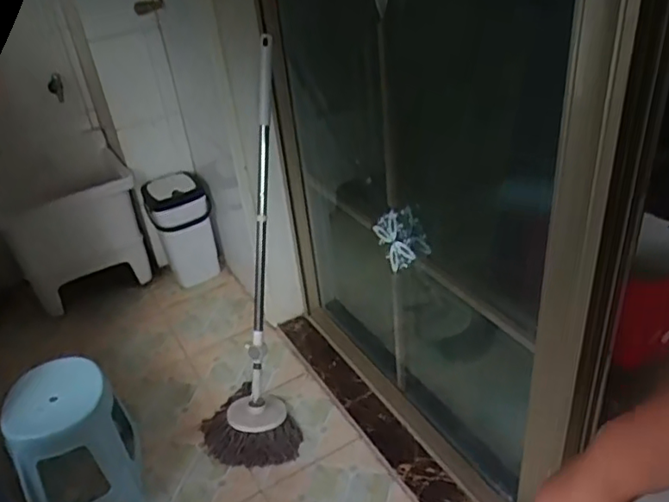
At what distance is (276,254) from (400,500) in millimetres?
804

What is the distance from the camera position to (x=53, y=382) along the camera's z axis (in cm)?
137.0

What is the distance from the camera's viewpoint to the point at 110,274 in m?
2.13

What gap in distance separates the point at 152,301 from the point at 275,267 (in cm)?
58.3

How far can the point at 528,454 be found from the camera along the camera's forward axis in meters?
1.21

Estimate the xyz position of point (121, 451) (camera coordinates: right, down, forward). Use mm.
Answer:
(-506, 477, 1419)

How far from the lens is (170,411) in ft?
5.76

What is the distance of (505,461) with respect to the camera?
4.705 ft

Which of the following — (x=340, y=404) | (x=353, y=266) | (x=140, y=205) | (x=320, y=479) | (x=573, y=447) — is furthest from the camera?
(x=140, y=205)

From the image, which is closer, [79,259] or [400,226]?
[400,226]

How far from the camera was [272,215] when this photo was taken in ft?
5.83

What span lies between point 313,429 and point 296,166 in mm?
719

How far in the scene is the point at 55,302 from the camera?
204.8cm

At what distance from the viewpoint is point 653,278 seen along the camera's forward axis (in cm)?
99.2

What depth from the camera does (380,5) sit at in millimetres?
1117

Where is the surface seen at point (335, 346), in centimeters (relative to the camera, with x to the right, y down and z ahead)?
(0.4, 28.6, 179.2)

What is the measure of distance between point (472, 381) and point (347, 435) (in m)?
0.35

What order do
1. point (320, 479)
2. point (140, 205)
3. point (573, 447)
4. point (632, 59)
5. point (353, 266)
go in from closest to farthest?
1. point (632, 59)
2. point (573, 447)
3. point (320, 479)
4. point (353, 266)
5. point (140, 205)

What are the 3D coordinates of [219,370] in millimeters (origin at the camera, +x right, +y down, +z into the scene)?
(-333, 346, 1726)

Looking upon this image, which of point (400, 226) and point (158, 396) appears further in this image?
point (158, 396)

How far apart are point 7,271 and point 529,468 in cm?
168.7

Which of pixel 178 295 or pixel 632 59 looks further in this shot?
pixel 178 295

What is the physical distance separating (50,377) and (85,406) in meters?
0.11
